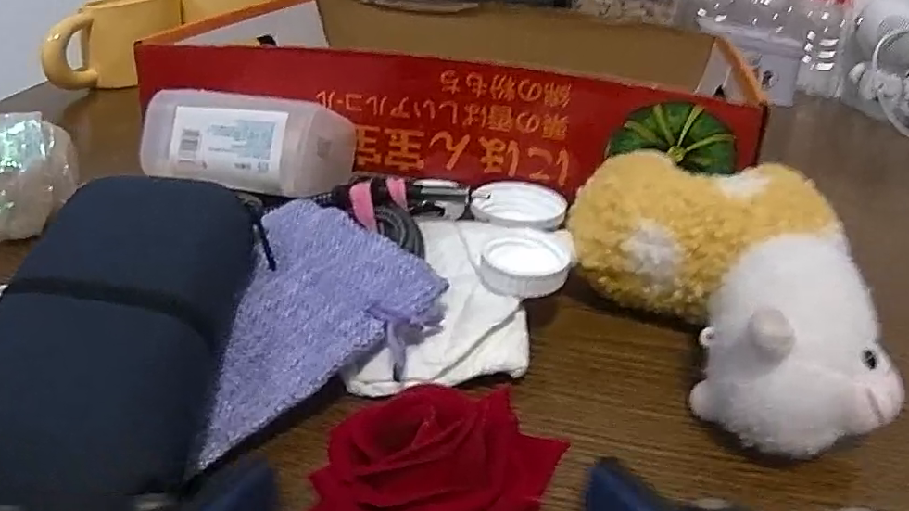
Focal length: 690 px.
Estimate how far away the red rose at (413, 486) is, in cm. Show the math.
True span ≈ 5.0 cm
Endpoints: (312, 482), (543, 492)
Span in the image = √((543 − 312)² + (492 − 482)²) = 231 px
Distance = focal length × true span ÷ span in the image = 690 × 5.0 ÷ 231 = 14.9 cm
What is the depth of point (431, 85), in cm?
30.3
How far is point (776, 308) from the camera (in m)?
0.171
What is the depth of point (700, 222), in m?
0.220
